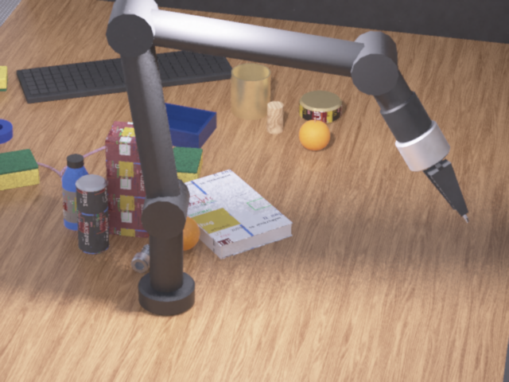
- Which of the can at (92, 214) and the mug at (250, 91) is the camera farther from?
- the mug
- What depth would a depth sensor at the camera report for the sponge at (188, 162)?
- 3.02 metres
- Tell me the distance from the viewpoint to the bolt at (141, 260).
- 2.75 metres
- What's the camera's distance to pixel (392, 62)?
- 2.46 metres
- What depth does the camera see pixel (297, 73) at?
- 3.41 metres
- So how far away from us is pixel (450, 175) in this picture?
- 2.52 metres
- Work out how far pixel (126, 219) is from the camera's viewpoint.
- 2.85 metres
- From the camera, how far is pixel (475, 252)?
- 2.84 metres
